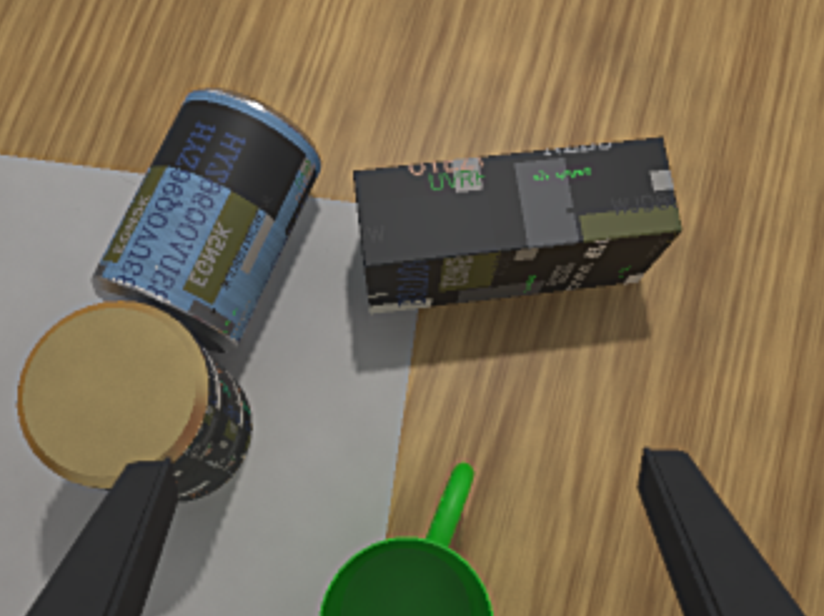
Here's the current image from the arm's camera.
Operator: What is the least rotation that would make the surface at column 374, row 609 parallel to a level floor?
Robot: Approximately 0°
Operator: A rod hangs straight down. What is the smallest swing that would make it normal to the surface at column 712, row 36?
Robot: Approximately 0°
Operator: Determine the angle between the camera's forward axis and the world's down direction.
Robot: Approximately 16°
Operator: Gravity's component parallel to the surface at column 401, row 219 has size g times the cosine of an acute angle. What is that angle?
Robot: Approximately 90°
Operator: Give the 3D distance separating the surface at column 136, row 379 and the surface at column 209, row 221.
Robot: Approximately 9.0 centimetres
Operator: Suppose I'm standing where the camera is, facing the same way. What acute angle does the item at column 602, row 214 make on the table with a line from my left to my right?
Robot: Approximately 7°
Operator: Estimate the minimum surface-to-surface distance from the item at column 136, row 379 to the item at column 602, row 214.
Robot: Approximately 7.6 centimetres
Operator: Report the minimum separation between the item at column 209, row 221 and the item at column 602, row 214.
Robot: Approximately 2.5 centimetres
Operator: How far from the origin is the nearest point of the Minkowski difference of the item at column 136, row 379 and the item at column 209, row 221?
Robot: Approximately 0.4 centimetres
